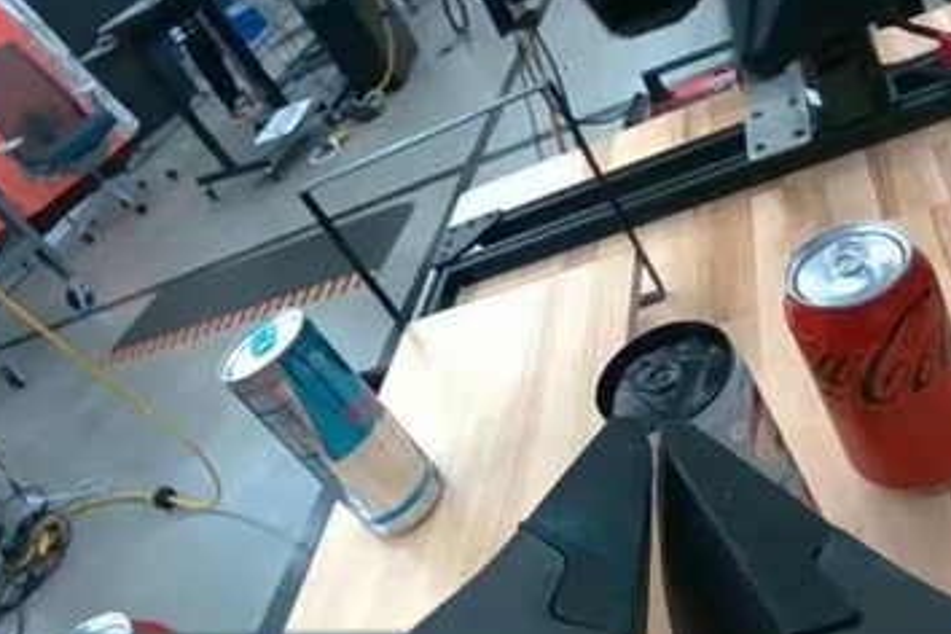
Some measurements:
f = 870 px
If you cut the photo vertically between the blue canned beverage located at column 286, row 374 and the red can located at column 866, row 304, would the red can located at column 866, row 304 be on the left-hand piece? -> no
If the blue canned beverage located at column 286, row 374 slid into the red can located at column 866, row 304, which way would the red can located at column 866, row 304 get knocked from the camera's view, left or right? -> right
